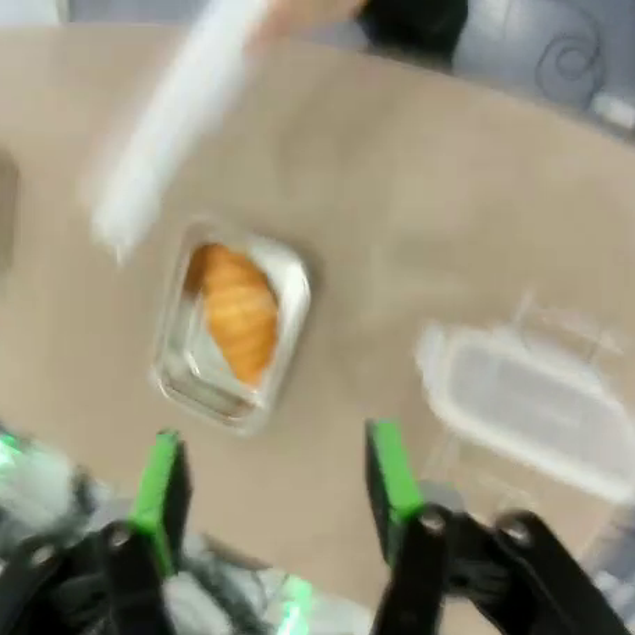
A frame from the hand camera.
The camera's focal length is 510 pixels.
Operator: So between the container near x=192, y=372 and the croissant near x=238, y=298, which one is the smaller item in reality?
Robot: croissant
Operator: Which 3D move takes the container near x=192, y=372 to the croissant near x=238, y=298, stated as camera left/right, up/down and forward/back distances? Report lengths in cm.
Robot: right: 6.0; up: 7.5; back: 8.3
